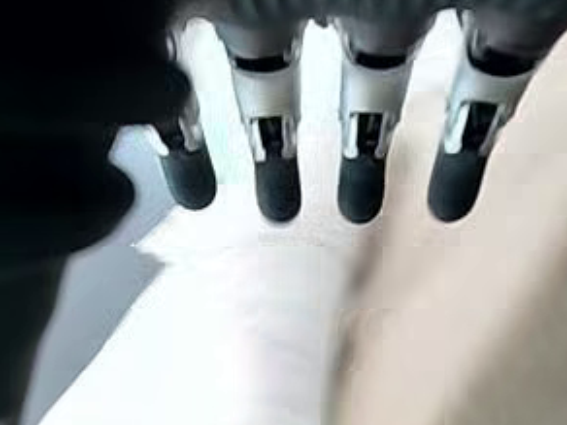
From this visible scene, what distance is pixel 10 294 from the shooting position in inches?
2.48

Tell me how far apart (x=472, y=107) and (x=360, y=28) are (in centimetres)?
3.2

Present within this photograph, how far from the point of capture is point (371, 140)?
172mm

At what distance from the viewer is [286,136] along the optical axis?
0.567 ft

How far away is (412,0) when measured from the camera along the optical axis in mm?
88

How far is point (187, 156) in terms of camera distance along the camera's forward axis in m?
0.171

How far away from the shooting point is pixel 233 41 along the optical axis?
13.5cm

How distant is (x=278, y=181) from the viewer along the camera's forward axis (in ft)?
0.606

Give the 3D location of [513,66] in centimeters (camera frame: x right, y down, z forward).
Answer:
(4.4, -2.7, 12.2)

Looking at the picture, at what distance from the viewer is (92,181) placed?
6.4 centimetres

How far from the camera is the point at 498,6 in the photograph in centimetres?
9.1

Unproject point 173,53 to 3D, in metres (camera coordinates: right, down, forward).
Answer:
(-0.012, -0.018, 0.073)

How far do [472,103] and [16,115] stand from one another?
0.342ft

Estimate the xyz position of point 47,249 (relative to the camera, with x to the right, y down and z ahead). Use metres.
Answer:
(-0.024, 0.004, 0.062)
